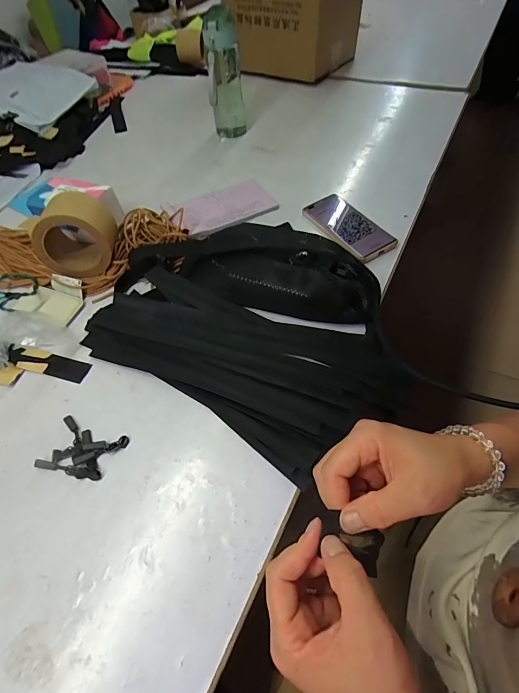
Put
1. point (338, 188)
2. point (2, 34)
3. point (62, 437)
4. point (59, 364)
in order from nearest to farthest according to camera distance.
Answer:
point (62, 437) → point (59, 364) → point (338, 188) → point (2, 34)

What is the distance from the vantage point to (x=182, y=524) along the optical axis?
0.345 meters

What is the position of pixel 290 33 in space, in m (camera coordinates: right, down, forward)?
(0.077, -0.774, 0.839)

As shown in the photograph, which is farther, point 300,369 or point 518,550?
point 300,369

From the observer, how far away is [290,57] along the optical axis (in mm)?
919

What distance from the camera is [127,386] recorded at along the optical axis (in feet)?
1.440

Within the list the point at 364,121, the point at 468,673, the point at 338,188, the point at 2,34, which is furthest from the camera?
the point at 2,34

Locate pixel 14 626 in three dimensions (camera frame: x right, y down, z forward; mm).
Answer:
(-221, 252, 306)

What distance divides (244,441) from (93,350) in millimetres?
245

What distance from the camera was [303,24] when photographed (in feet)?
2.653

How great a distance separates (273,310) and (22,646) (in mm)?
431

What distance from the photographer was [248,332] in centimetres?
46.5

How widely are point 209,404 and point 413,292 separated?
173.0cm

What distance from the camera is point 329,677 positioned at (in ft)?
0.639

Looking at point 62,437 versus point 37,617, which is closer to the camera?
point 37,617

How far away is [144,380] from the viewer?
44.1 cm

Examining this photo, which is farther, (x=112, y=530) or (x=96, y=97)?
(x=96, y=97)

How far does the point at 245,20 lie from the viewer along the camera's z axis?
2.803 ft

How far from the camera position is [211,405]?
16.14 inches

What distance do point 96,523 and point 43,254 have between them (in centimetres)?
37.8

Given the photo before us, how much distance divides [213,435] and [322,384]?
5.66 inches

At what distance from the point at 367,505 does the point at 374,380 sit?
0.215 m

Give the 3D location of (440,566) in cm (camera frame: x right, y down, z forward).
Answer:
(16.3, 19.9, 30.6)
